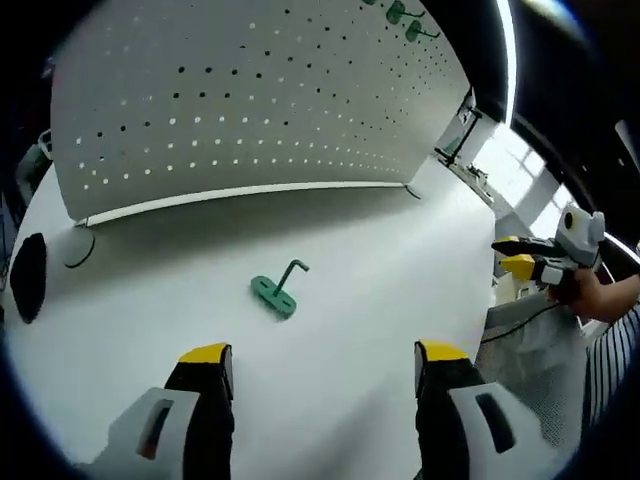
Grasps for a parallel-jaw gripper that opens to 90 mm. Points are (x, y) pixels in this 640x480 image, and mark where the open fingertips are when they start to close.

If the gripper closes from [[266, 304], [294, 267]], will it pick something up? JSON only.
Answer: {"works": true}

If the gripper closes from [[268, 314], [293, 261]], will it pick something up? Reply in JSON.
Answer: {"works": true}

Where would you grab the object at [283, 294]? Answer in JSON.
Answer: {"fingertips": [[267, 305], [295, 268]]}

